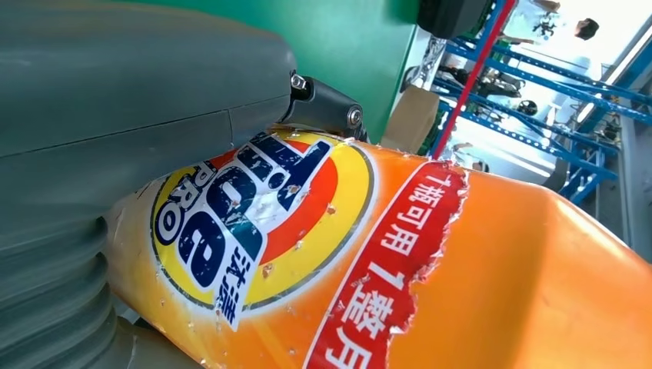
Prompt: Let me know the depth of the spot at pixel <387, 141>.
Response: 112.3 cm.

